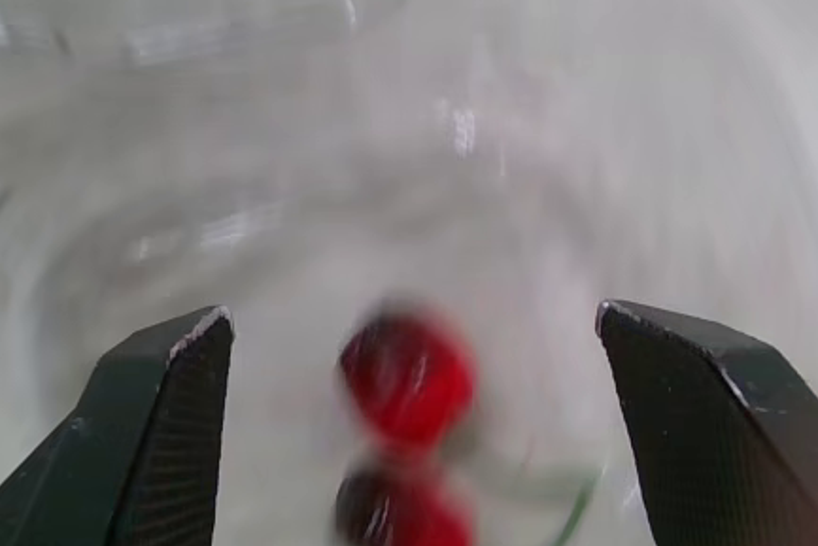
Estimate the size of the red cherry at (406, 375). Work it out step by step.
True size ≈ 3.2 cm
Endpoints: (360, 329), (453, 422)
Size in pixels = √((453 - 360)² + (422 - 329)²) = 132 px
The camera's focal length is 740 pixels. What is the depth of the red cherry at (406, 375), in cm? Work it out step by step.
Depth = focal length · true size / size in pixels = 740 · 3.2 / 132 = 17.9 cm
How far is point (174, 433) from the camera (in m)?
0.07
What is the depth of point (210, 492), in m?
0.09
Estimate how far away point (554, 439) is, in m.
0.18
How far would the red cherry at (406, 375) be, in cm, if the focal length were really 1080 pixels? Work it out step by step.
Depth = focal length · true size / size in pixels = 1080 · 3.2 / 132 = 26.2 cm
